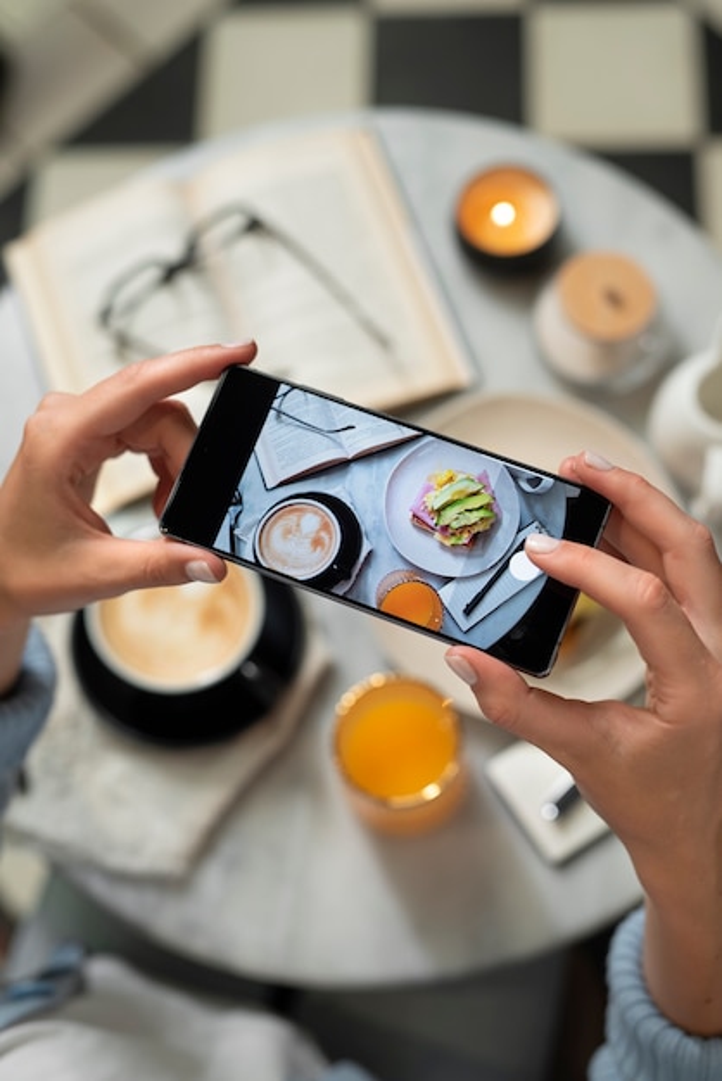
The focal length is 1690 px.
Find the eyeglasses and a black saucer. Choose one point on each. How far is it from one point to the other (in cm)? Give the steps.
Eyeglasses: pixel (196, 263), depth ≈ 99.5 cm
Black saucer: pixel (206, 701), depth ≈ 90.2 cm
Offset across the image ≈ 24.9 cm
Depth offset = 99.5 - 90.2 = 9.3 cm
Distance = sqrt(offset across the image^2 + depth offset^2) = sqrt(24.9^2 + 9.3^2) = 26.6 cm
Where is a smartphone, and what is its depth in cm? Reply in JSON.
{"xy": [382, 517], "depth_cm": 75.5}
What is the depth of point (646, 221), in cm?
100.4
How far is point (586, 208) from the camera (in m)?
1.008
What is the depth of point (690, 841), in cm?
75.1
